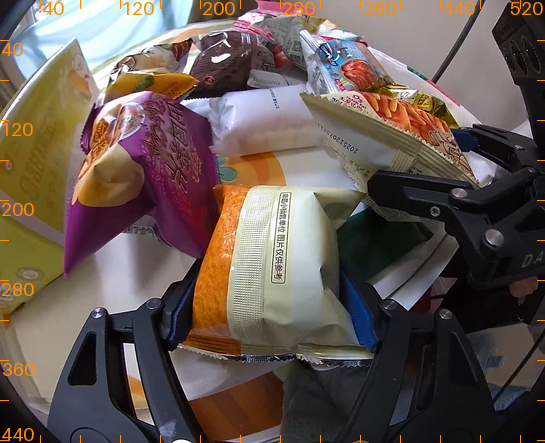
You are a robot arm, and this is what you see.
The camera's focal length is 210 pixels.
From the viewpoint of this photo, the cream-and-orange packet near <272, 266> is 3 inches away.
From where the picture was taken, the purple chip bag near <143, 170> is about 3 inches away.
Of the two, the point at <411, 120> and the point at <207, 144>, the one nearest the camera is the point at <411, 120>.
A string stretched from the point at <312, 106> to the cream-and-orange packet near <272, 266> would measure 3 inches.
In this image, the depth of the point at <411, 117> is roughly 3 inches.
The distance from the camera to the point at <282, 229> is 3 inches.
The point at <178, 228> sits 4 inches from the camera.
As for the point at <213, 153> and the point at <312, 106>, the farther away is the point at <213, 153>.
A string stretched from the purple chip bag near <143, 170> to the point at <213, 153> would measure 3 inches.
